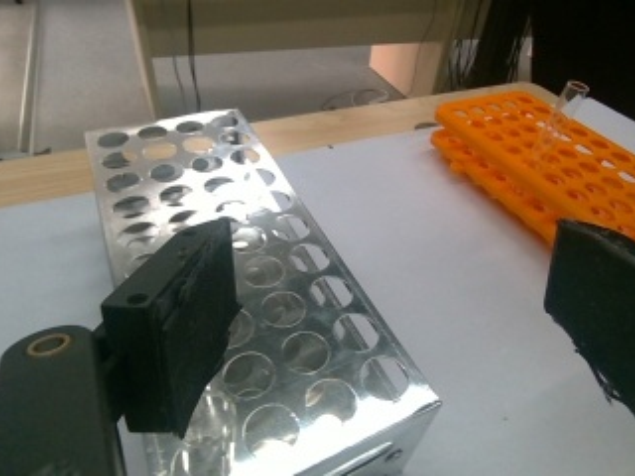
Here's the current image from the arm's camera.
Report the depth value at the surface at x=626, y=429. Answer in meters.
0.229 meters
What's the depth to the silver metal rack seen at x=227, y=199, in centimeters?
24.0 centimeters
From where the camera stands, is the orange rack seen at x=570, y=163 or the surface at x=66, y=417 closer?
the surface at x=66, y=417
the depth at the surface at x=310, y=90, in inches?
80.4 inches
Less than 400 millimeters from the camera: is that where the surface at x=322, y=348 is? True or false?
true
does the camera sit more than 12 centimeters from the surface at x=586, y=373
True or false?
true
